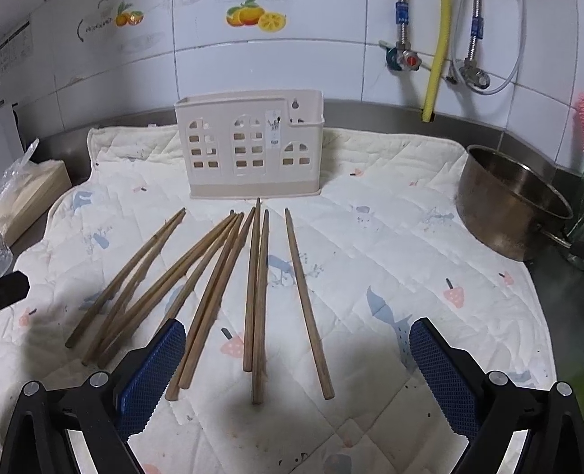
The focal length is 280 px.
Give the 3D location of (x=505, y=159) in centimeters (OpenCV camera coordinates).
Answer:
(35.5, -13.2, 34.9)

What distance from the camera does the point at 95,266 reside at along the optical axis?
0.915 ft

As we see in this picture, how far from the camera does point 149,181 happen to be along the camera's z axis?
437 millimetres

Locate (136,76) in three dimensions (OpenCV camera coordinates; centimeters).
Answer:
(-29.8, -31.1, 40.7)

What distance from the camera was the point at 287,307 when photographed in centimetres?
24.3

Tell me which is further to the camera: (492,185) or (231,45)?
(231,45)

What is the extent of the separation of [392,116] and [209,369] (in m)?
0.460

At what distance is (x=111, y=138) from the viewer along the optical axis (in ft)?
1.425

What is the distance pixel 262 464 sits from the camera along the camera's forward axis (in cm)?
13.4

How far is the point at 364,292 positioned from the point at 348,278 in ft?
0.078

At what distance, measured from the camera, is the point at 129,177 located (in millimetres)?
445

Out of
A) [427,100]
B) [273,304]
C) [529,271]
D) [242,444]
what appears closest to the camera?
[242,444]

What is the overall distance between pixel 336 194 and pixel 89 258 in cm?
35.6

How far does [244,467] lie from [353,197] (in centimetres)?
35.3

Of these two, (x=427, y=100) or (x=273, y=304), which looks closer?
(x=273, y=304)

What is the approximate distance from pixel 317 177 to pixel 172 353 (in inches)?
12.94

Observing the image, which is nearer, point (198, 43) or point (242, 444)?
point (242, 444)

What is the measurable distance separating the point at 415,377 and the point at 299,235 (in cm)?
20.0

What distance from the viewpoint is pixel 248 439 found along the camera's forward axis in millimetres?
149

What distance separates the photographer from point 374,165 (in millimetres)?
455

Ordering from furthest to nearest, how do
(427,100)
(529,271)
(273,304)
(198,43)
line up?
(427,100) → (198,43) → (529,271) → (273,304)

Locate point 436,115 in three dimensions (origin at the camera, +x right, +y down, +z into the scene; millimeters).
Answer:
(258, -220, 417)

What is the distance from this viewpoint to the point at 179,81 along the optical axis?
42.3 centimetres
